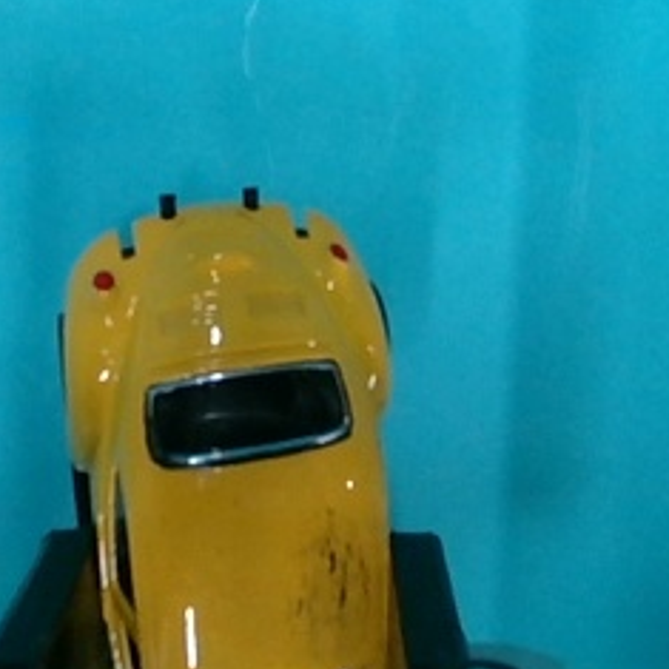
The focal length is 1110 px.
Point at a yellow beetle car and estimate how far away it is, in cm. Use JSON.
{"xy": [223, 331], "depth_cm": 14.3}
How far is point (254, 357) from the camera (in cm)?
14.1
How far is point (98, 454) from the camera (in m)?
0.147
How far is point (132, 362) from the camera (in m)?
0.142
